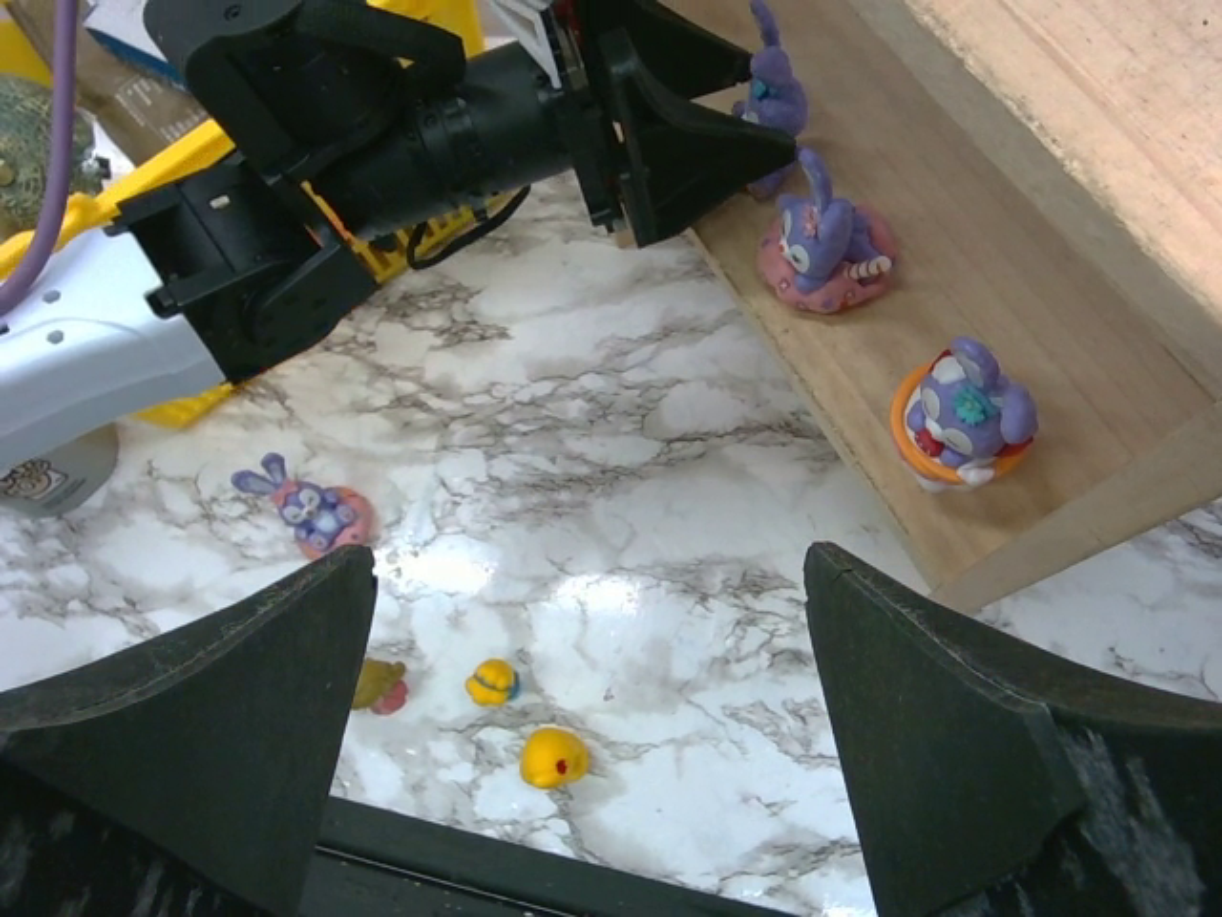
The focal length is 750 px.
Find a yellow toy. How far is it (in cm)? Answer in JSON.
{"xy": [554, 755], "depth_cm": 47.9}
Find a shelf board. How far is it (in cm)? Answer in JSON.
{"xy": [990, 272], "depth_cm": 36.0}
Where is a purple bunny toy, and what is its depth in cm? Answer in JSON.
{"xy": [778, 104], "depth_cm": 34.7}
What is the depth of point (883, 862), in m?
0.106
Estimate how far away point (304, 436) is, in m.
0.640
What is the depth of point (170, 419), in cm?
63.7
